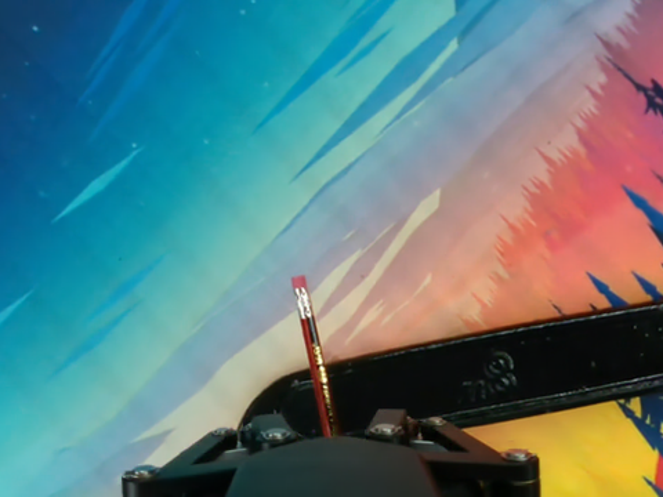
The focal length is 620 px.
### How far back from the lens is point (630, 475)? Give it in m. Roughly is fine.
I'd estimate 0.33 meters.

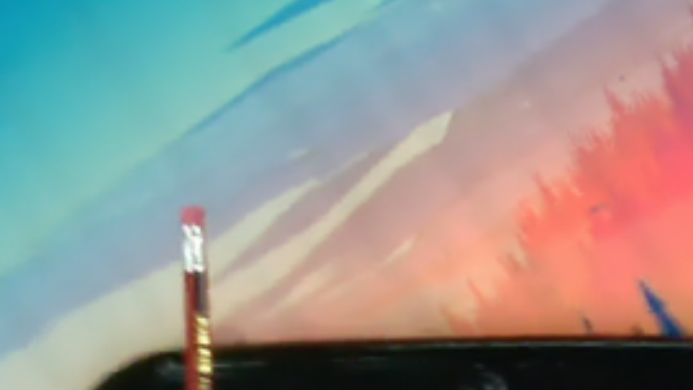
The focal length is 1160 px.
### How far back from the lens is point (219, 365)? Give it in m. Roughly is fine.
I'd estimate 0.41 meters.

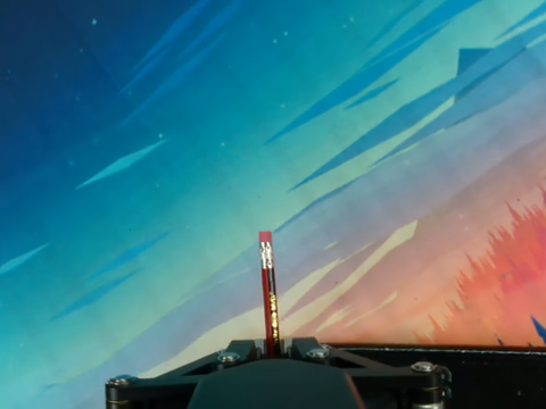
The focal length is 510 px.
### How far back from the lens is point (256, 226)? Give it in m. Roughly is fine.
I'd estimate 0.33 meters.

